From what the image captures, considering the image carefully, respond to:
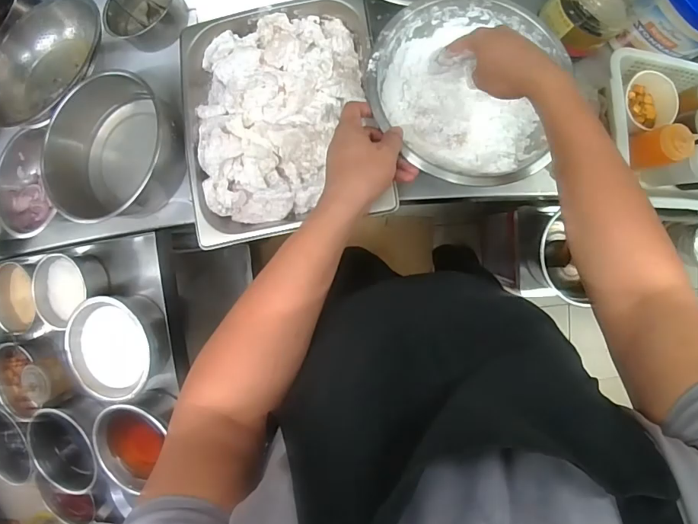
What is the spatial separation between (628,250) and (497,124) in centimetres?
30.7

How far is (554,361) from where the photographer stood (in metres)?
0.28

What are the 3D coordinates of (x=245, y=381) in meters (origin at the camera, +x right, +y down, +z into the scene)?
(-0.094, 0.103, 0.398)

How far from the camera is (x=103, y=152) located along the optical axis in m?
0.62

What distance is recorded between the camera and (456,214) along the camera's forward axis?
1431 mm

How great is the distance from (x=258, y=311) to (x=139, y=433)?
0.44 meters

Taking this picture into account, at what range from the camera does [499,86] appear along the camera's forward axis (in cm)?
42.8

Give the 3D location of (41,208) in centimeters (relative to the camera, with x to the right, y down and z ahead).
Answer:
(-49.9, -9.7, 63.0)

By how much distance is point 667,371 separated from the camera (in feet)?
0.91

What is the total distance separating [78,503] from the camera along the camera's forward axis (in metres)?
0.91

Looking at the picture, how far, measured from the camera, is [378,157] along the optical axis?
48.1 cm

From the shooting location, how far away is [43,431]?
2.328 feet

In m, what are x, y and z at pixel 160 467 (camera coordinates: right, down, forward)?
(-0.159, 0.158, 0.329)

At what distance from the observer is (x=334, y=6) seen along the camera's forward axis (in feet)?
2.02
